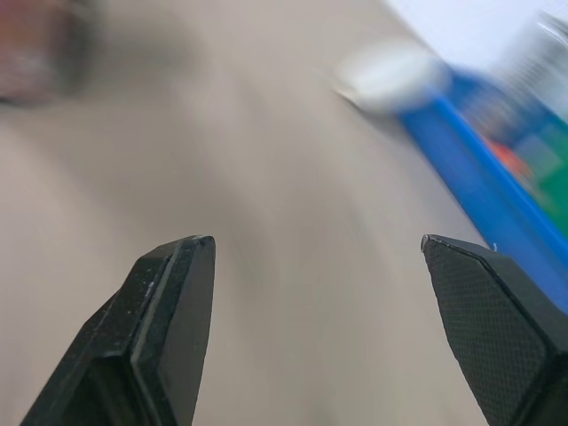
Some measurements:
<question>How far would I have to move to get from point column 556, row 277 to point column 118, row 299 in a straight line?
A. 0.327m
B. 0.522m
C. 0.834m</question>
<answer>A</answer>
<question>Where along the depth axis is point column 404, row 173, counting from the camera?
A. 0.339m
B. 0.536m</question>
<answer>A</answer>
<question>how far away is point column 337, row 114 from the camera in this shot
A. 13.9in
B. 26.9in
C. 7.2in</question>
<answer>A</answer>
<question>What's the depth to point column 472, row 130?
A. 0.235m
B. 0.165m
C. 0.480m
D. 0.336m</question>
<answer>D</answer>
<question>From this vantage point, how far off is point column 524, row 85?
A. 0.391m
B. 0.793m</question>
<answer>A</answer>
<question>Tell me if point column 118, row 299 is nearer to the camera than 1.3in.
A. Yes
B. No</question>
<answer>B</answer>
